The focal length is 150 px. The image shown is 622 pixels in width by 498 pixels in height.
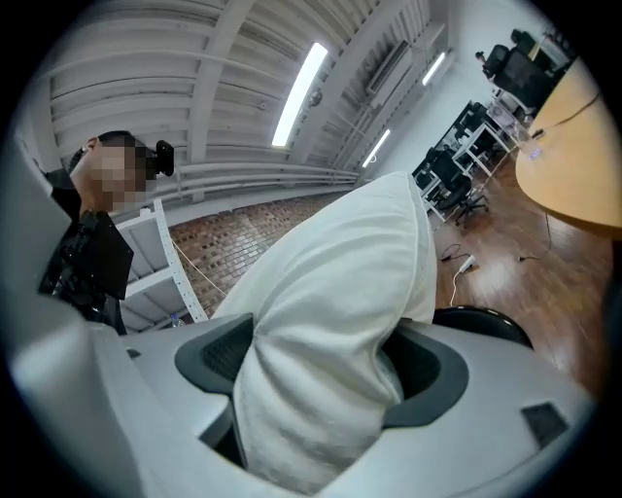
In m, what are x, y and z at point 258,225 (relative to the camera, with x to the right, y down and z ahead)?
(-0.712, -0.274, 1.886)

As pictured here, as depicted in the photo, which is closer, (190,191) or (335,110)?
(190,191)

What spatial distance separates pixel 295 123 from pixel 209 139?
1.39 m

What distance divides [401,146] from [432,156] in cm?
188.0

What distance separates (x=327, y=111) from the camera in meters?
1.87

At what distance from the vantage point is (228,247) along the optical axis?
1489mm

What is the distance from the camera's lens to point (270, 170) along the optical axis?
2.24 meters

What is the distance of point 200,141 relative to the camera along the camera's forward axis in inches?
44.65

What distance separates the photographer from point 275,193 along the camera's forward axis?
252.9cm

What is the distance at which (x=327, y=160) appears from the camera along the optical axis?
333.5 centimetres

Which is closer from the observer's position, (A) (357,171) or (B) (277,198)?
(B) (277,198)

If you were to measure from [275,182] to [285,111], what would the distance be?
1.20m

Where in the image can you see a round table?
(578,164)

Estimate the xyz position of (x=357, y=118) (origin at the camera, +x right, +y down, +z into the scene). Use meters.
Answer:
(1.005, -2.803, 2.549)

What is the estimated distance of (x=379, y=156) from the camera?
3623 millimetres

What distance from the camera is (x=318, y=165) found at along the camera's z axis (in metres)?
3.08

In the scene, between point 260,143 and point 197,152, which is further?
point 260,143

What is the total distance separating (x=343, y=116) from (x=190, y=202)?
3.16 metres
